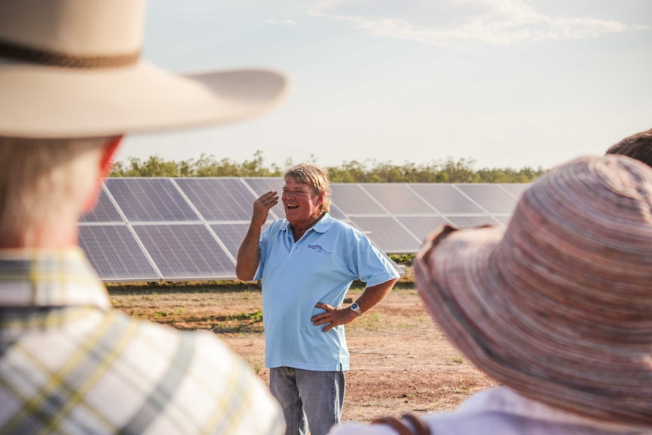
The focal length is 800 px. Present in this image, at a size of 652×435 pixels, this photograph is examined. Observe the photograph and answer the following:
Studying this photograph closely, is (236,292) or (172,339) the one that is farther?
(236,292)

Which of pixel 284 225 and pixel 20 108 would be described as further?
pixel 284 225

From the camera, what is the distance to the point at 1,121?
1124 millimetres

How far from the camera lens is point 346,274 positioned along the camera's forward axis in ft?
16.7

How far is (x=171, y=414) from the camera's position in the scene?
124cm

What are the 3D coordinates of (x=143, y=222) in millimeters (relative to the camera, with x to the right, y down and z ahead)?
(-3092, 77, 13461)

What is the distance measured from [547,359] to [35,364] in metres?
0.96

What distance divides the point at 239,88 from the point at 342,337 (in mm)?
3687

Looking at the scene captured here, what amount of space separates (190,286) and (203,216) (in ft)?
5.95

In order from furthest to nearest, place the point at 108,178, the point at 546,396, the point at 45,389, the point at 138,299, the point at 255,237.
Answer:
1. the point at 108,178
2. the point at 138,299
3. the point at 255,237
4. the point at 546,396
5. the point at 45,389

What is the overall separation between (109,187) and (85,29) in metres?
14.0

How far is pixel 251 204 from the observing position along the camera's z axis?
46.3 feet

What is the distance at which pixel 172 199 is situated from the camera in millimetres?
14352

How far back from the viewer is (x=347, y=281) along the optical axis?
16.8ft

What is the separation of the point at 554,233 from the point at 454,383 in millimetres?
7115

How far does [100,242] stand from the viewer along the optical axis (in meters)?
12.4

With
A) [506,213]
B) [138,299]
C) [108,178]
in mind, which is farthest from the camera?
[506,213]

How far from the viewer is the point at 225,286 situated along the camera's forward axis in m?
15.1

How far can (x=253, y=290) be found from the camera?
1445 centimetres

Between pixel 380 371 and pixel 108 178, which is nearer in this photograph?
pixel 380 371

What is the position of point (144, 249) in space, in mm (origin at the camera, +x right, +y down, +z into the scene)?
(-2824, 495, 12398)

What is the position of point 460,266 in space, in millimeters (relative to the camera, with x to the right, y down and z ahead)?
(293, 107, 1738)

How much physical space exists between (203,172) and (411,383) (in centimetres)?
2147
